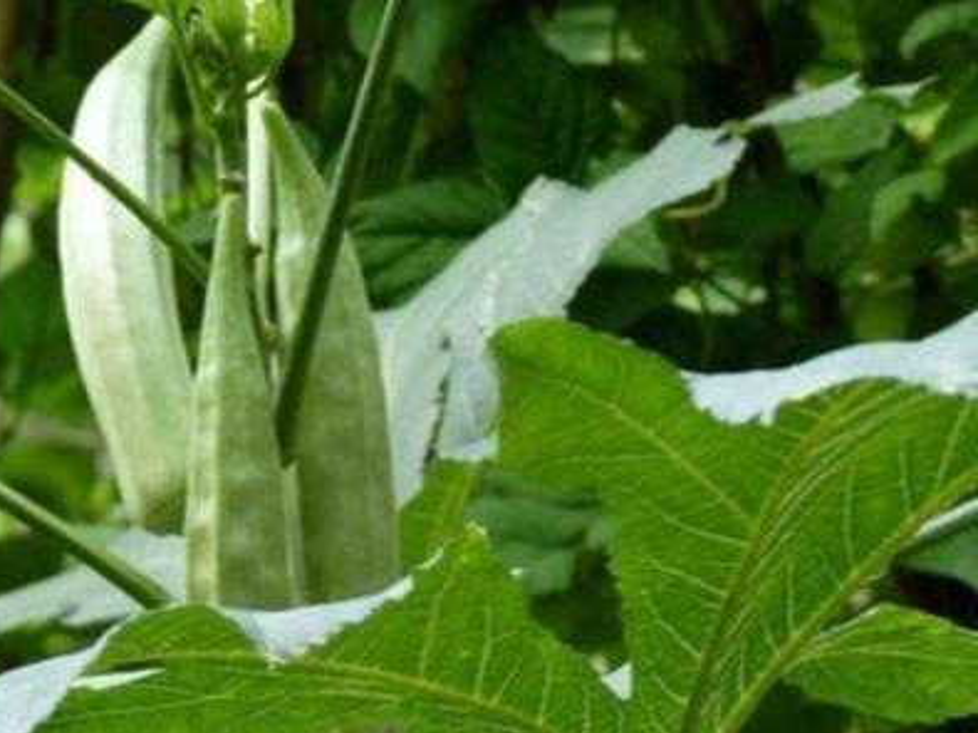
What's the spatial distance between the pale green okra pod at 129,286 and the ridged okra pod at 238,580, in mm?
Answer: 91 mm
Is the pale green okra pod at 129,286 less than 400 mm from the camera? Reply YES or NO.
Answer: NO
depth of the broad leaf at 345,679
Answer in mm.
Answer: 781 mm
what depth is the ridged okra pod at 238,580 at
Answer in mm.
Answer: 834 mm
